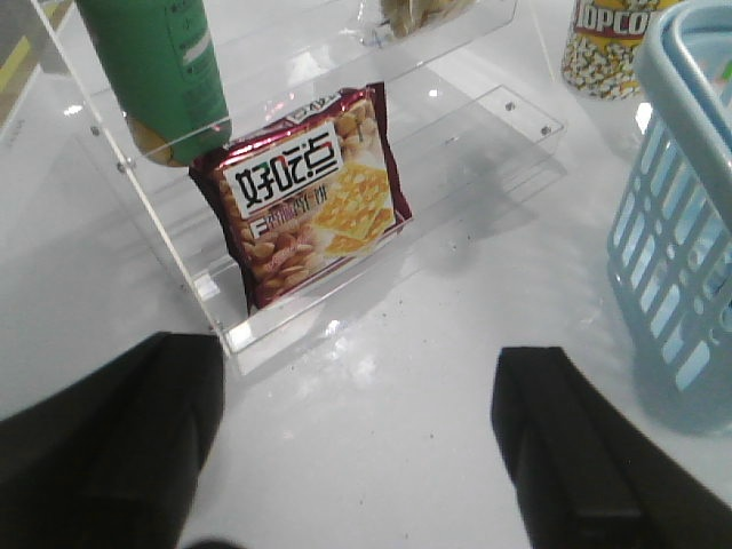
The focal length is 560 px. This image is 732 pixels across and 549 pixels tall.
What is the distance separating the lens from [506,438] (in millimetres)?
101

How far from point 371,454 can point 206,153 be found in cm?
21.8

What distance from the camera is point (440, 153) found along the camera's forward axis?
53.3 centimetres

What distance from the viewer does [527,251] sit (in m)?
0.458

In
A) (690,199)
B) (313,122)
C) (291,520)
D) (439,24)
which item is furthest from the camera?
(439,24)

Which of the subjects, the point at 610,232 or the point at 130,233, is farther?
the point at 130,233

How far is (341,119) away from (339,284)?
0.131 metres

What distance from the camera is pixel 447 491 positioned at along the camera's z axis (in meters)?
0.343

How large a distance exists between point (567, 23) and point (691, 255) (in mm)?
445

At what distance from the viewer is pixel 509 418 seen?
3.91 inches

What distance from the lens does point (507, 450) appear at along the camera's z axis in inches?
3.96

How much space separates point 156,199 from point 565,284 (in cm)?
35.6

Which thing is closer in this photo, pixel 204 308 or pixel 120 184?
pixel 204 308

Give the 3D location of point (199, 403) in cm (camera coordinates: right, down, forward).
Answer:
(-2.8, 2.6, 9.6)

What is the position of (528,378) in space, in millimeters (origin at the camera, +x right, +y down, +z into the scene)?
(28, 22, 98)

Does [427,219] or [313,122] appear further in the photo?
[427,219]

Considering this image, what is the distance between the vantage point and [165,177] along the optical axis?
51.7 cm

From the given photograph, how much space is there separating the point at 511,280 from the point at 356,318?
12.6 cm

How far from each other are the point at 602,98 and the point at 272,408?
44.8 cm

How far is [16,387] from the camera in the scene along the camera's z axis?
1.277 ft

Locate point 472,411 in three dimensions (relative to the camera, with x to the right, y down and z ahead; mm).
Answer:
(70, 108, 374)

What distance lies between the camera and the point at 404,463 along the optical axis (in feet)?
1.160

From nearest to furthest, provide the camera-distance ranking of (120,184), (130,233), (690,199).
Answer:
(690,199), (130,233), (120,184)
